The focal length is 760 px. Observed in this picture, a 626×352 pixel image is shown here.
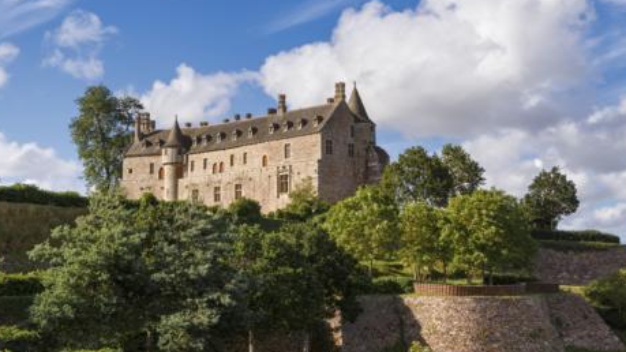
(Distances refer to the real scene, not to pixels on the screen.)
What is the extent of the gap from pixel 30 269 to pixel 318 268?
1865 centimetres

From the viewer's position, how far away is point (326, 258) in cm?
4112

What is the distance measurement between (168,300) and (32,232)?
79.1ft

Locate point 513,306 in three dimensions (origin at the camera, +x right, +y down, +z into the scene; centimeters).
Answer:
(1208, 786, 4540)

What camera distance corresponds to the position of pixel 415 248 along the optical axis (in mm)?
52493

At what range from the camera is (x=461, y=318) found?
4455cm

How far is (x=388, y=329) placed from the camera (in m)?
45.8

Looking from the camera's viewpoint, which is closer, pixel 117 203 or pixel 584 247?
pixel 117 203

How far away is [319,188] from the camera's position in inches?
2998

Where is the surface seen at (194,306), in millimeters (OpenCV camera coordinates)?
(-4655, 5129, 30321)

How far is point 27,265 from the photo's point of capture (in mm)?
47674

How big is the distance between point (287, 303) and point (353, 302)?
5.17 metres

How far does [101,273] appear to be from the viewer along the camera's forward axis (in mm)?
29298

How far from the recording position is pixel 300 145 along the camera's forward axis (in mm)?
78532

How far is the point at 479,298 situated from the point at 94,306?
24.2m

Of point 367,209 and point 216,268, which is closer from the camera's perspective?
point 216,268

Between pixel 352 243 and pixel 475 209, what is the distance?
8.91 m

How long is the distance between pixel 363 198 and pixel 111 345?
91.2 feet

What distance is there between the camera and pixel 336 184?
77.8m

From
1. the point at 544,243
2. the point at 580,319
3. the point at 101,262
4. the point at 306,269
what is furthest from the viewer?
the point at 544,243

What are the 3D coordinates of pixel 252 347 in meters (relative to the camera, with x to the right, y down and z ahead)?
(-3.17, 9.08, 40.65)

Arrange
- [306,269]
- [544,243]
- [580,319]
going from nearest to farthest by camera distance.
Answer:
1. [306,269]
2. [580,319]
3. [544,243]
